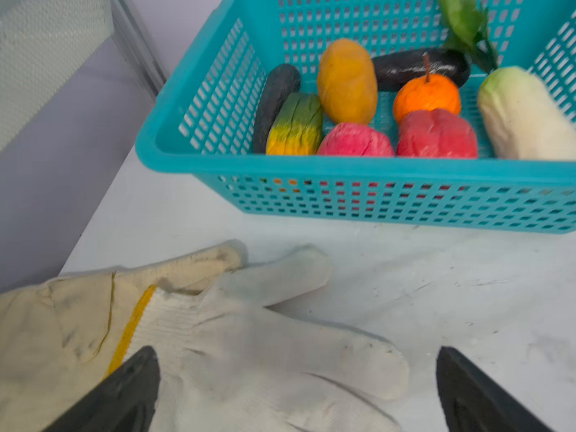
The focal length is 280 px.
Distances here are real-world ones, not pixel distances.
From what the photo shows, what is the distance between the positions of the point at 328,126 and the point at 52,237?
1.031 ft

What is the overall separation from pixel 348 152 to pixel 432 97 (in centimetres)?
11.8

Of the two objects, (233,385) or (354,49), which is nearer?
(233,385)

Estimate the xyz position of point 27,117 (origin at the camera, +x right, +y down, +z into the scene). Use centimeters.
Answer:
(-16.1, -5.7, 17.7)

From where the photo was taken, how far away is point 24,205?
11.22 inches

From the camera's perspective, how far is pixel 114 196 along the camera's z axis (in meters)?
0.323

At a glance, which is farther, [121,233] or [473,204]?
[121,233]

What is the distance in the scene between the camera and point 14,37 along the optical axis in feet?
0.477

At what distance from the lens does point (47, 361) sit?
22.5cm

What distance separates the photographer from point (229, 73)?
278mm

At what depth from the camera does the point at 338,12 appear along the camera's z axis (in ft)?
0.972

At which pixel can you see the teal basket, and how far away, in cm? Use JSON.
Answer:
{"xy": [382, 173], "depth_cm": 14.2}

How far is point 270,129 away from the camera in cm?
28.8

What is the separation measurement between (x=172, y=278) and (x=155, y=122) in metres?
0.117

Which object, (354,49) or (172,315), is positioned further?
(354,49)

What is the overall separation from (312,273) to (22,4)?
0.737ft

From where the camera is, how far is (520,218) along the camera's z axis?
0.190m

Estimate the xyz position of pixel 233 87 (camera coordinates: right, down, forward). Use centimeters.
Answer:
(-5.6, -12.5, 28.5)
